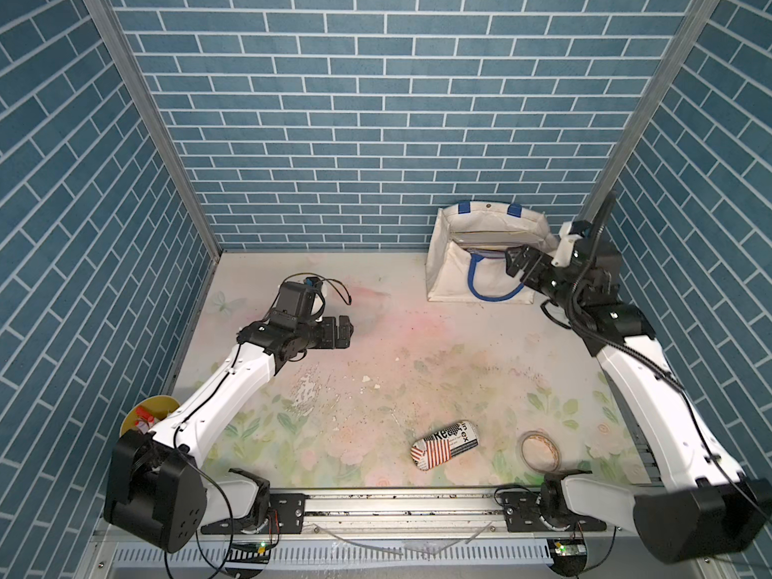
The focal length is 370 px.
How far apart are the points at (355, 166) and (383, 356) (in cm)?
53.0
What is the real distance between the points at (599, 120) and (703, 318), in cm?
52.5
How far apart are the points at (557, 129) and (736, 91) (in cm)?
33.7
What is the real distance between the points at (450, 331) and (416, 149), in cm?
51.3
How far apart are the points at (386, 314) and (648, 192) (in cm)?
73.5
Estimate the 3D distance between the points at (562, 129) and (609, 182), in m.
0.225
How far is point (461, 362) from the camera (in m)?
0.982
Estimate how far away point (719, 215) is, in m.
0.718
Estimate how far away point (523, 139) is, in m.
0.972
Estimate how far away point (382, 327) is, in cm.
105.1
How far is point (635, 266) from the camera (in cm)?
94.8
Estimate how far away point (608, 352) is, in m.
0.505
